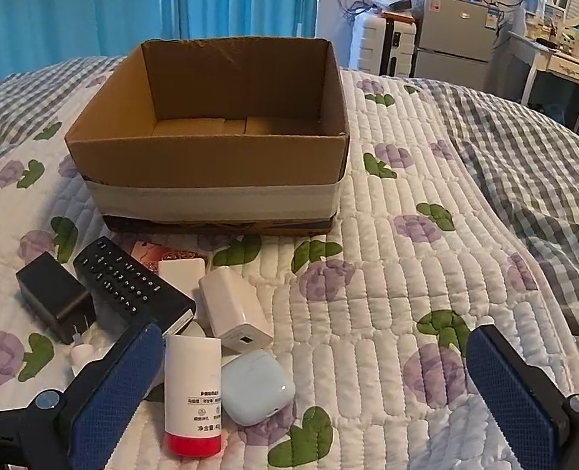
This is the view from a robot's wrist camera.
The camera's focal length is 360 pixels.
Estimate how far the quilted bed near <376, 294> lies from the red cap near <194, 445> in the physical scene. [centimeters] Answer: 16
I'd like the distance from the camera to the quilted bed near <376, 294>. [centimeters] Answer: 26
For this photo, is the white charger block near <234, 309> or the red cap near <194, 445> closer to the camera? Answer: red cap
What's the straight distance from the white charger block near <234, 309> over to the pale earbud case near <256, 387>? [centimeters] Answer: 5
